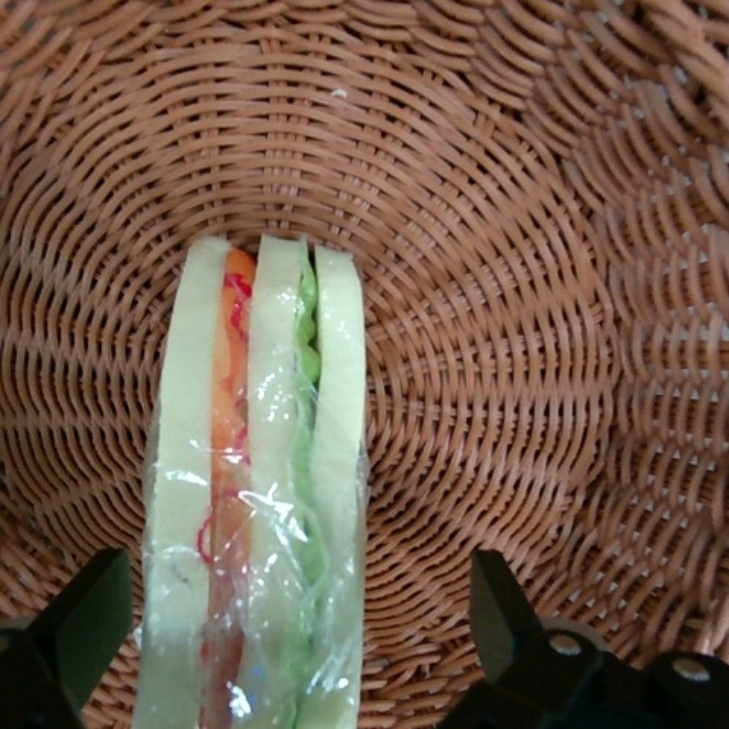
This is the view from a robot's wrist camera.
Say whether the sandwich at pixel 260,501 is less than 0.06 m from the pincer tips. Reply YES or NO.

YES

